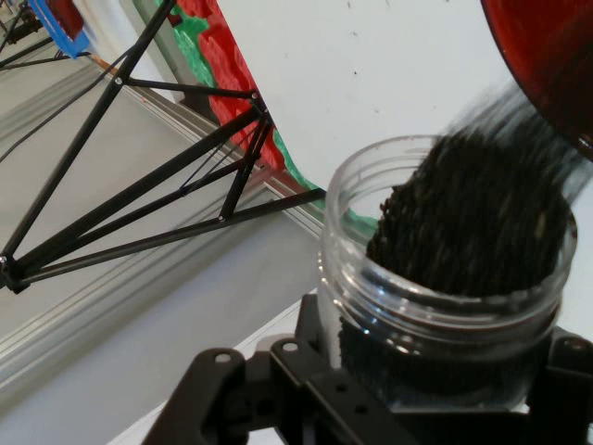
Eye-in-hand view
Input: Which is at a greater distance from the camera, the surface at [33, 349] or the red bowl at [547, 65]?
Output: surface at [33, 349]
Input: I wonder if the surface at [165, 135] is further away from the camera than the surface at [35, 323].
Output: yep
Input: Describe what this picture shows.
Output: A black gripper holds a clear jar as dark granular material falls into it from a red container, with a white surface and a black frame of rods in the background.
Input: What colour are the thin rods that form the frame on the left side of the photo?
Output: Black
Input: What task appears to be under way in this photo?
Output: Dark, loose material is being poured into a clear jar held by a gripper.
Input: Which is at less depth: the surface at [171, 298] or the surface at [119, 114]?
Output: surface at [171, 298]
